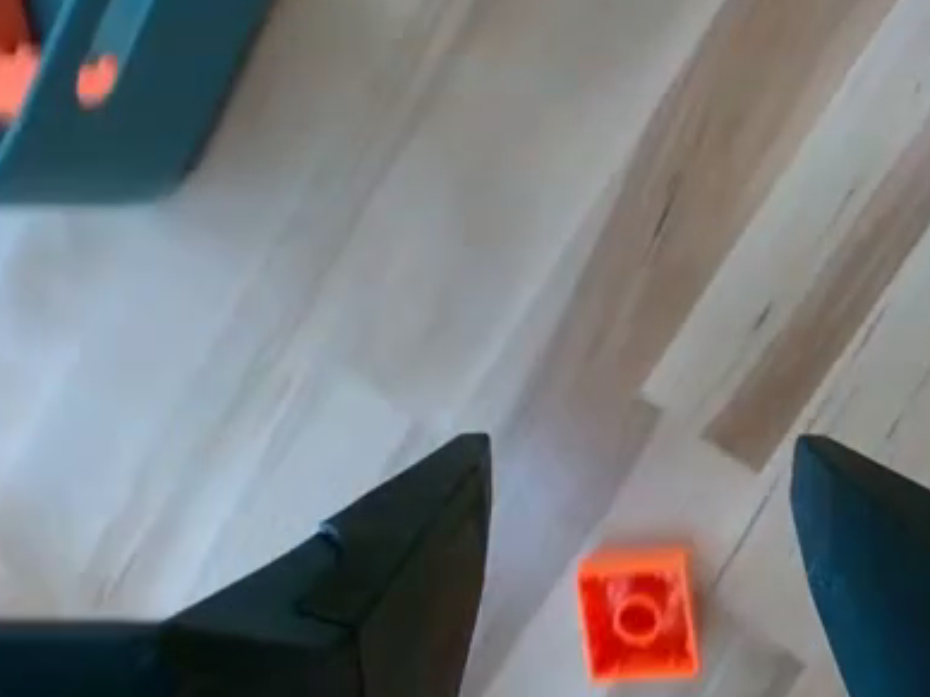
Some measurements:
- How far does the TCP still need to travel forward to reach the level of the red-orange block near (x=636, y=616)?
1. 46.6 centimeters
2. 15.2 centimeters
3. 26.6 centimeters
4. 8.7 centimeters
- 4.
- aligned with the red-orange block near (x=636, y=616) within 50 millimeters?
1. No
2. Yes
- 1.
